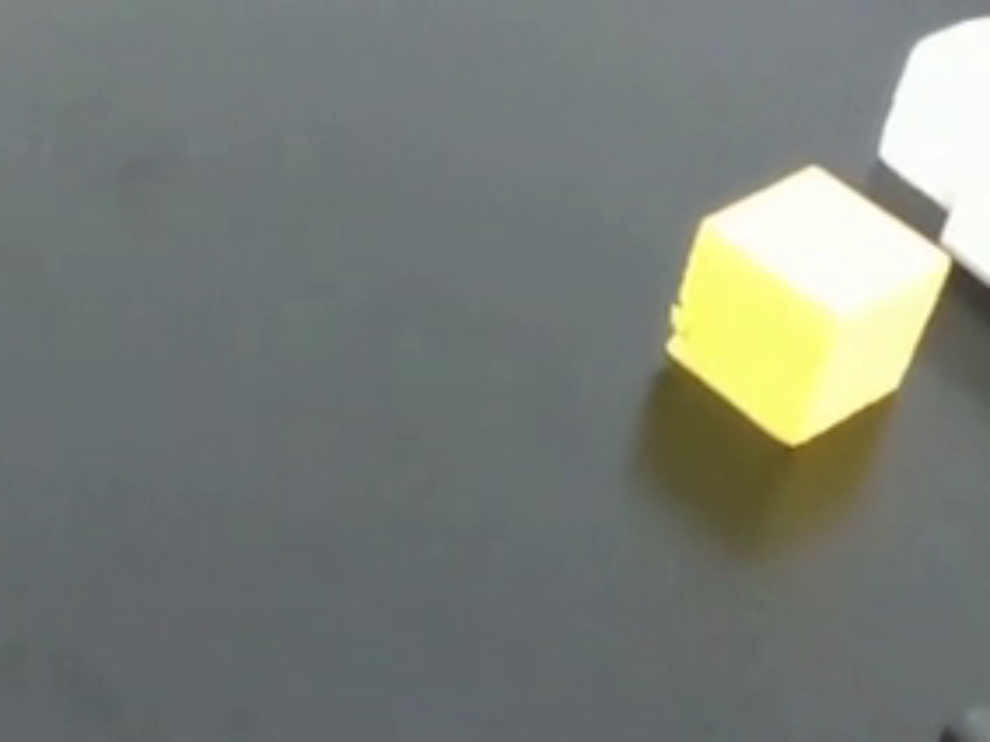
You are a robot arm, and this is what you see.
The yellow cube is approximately 5.3 cm in width.
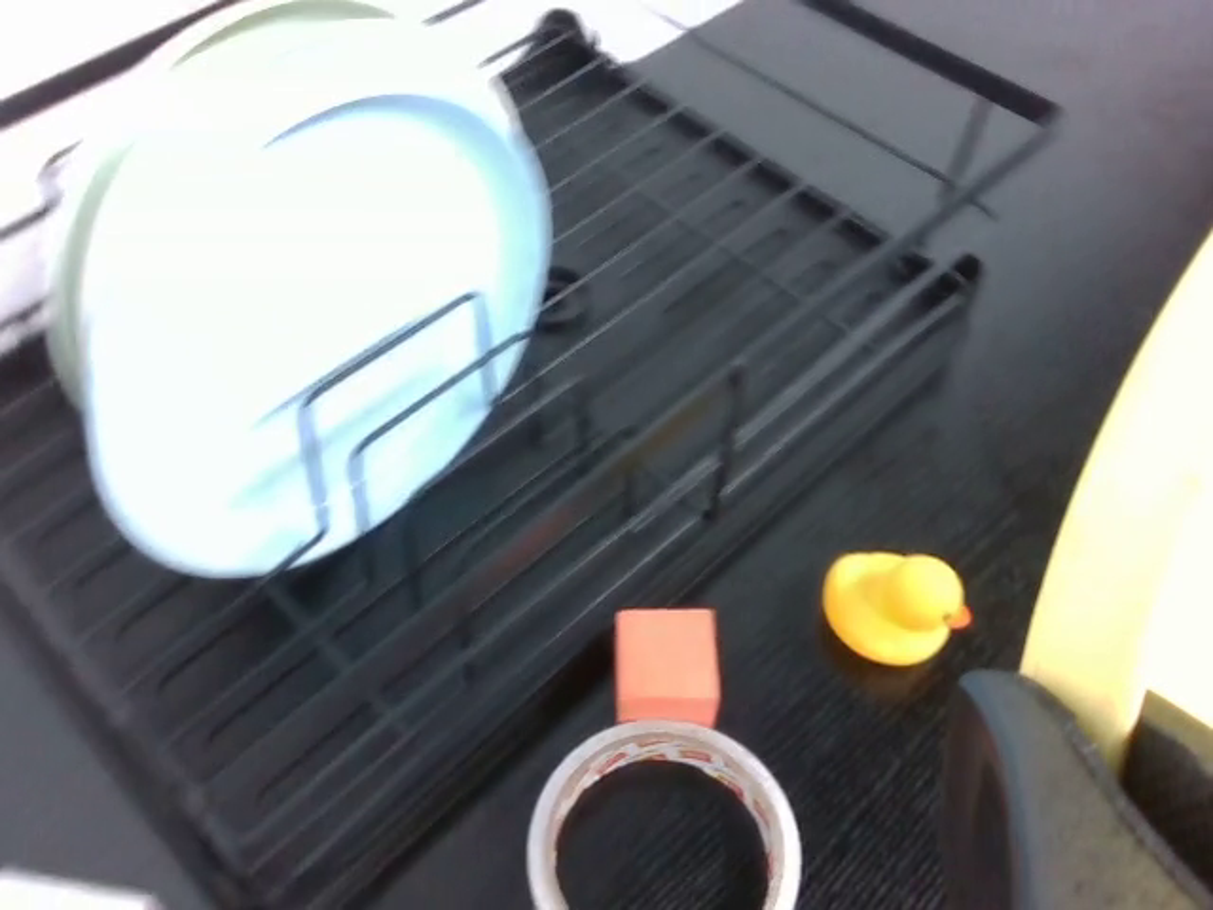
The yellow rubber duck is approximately 5.7 cm in width.
